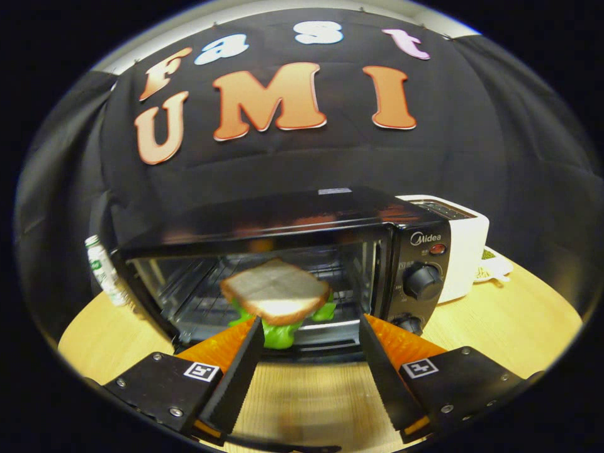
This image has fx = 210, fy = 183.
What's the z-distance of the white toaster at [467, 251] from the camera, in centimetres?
21.5
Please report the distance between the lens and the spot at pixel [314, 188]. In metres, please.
0.580
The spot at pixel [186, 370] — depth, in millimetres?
55
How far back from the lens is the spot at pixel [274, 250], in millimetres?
134
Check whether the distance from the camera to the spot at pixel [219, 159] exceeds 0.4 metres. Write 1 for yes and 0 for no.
1
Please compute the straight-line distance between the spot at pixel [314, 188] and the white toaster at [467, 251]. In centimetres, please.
44.4
